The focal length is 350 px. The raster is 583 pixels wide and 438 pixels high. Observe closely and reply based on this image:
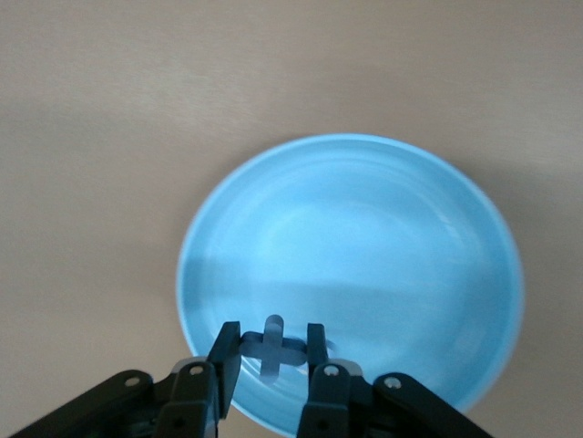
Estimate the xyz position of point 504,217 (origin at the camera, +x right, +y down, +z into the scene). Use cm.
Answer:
(12.8, -0.3, 21.4)

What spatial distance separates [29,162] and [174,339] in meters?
0.155

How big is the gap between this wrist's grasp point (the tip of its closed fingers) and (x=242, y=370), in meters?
0.088

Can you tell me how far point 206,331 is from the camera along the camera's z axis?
22.9cm

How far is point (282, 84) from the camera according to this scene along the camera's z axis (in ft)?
0.681

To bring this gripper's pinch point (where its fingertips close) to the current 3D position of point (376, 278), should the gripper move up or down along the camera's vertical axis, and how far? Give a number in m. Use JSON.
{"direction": "up", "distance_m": 0.027}

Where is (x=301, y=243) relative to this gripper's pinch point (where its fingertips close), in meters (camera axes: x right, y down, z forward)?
(0.015, -0.049, 0.059)

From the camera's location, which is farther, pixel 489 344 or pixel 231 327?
pixel 489 344

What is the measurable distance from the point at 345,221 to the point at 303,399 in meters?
0.127

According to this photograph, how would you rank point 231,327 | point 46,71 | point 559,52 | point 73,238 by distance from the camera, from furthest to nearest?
point 73,238 > point 46,71 > point 559,52 > point 231,327

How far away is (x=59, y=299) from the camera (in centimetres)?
25.5

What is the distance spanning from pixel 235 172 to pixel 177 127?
0.057m

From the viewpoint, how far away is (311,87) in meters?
0.207

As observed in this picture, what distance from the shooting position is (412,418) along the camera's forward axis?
9.4 cm

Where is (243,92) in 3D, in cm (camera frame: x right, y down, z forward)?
(-3.0, -7.8, 21.1)

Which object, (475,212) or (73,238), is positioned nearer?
(475,212)

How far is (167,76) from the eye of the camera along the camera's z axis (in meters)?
0.212

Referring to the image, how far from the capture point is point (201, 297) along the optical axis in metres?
0.227

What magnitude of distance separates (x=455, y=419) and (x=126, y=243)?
21.9 cm

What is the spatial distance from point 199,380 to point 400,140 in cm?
16.7

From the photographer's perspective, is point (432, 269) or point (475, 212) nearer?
point (475, 212)

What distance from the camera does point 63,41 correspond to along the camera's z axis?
21.3 centimetres

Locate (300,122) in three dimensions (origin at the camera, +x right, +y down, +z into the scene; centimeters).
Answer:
(0.3, -6.0, 21.2)

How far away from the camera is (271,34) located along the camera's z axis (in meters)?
0.202

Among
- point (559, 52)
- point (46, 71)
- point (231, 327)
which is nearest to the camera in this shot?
point (231, 327)

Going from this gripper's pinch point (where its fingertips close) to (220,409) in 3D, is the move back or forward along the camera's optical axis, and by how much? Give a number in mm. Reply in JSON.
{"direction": "back", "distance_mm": 39}

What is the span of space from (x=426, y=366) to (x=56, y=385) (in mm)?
277
